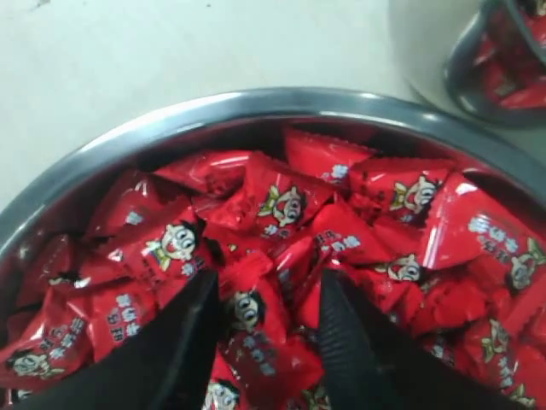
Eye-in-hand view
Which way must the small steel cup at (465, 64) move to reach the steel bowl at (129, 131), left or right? Left.
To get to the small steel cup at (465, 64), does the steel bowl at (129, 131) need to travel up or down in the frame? Up.
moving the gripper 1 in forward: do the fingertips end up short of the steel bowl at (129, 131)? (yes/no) No.
